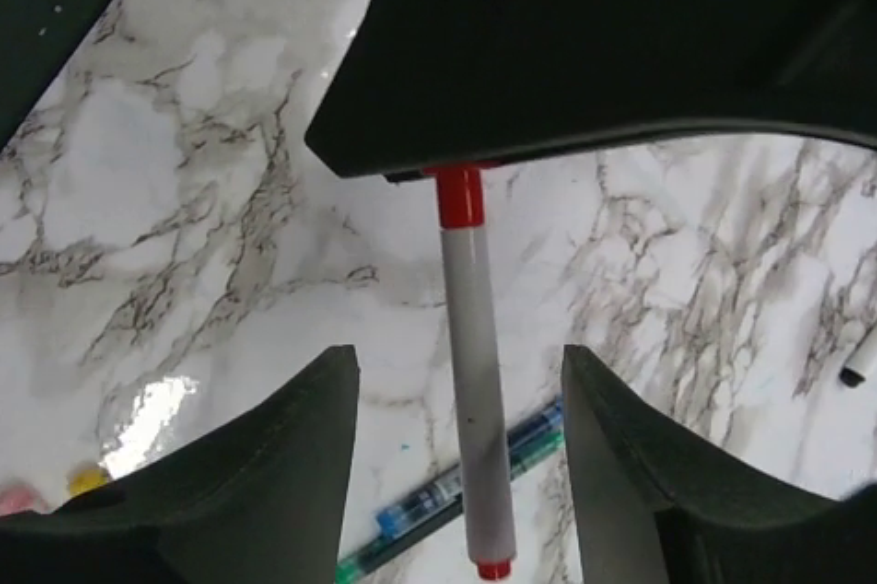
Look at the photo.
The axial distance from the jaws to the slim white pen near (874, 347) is 15 centimetres.
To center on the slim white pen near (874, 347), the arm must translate right.
